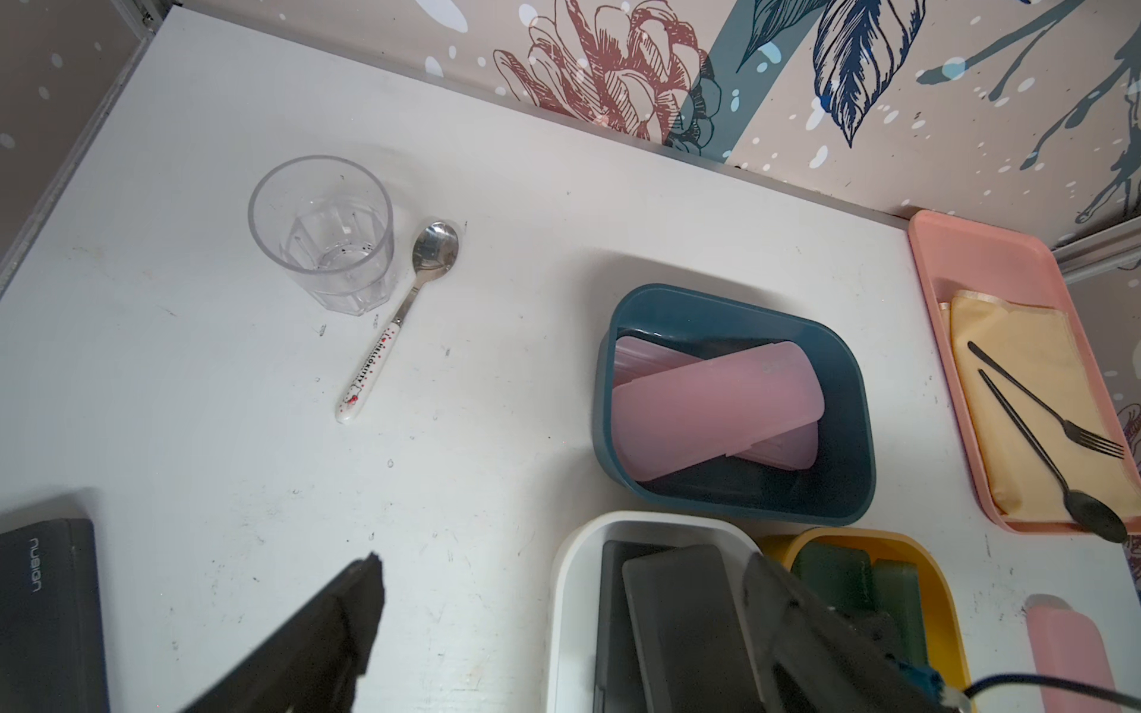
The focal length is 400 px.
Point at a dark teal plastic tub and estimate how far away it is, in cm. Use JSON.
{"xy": [703, 325], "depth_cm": 38.2}
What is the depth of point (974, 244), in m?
0.571
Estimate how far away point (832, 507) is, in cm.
34.4
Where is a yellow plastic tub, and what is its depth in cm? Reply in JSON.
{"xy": [885, 545], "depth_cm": 33.4}
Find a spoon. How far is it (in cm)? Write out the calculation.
Pixel: (437, 241)
Opposite edges: (358, 413), (448, 224)
Size in pixels = sqrt((448 - 358)**2 + (413 - 224)**2) = 209 px
Actual size ~ 16.5 cm
Distance from the camera = focal length * actual size / size in pixels = 400 * 16.5 / 209 = 31.6 cm
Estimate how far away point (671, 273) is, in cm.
42.8
